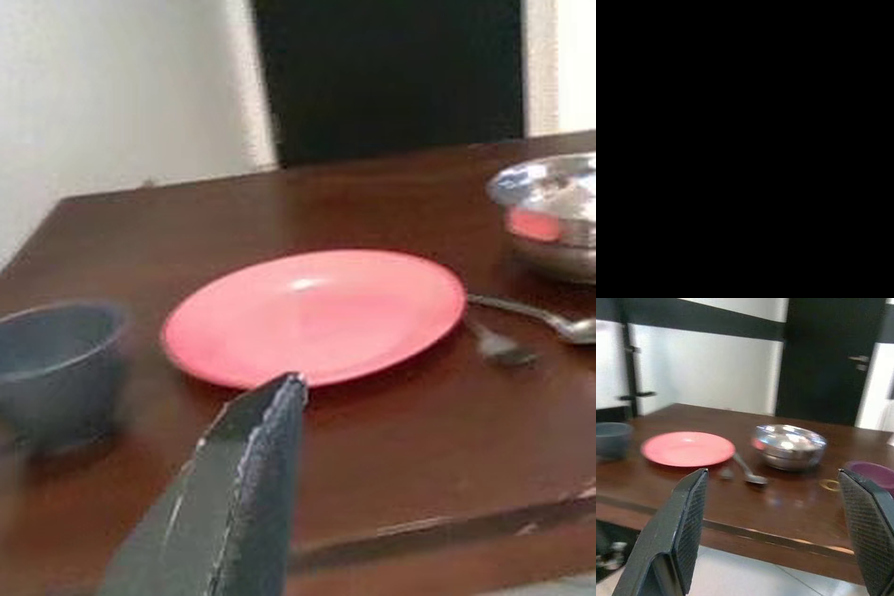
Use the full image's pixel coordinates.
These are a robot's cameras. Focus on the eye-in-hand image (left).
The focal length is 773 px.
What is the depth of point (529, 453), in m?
0.416
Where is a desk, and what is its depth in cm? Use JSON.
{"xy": [427, 464], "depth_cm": 41.6}
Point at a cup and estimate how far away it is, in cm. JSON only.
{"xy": [44, 374], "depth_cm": 40.4}
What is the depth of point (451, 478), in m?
0.405
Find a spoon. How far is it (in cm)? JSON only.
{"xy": [559, 323], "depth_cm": 52.5}
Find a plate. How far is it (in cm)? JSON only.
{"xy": [317, 315], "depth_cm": 57.2}
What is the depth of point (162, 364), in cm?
53.1
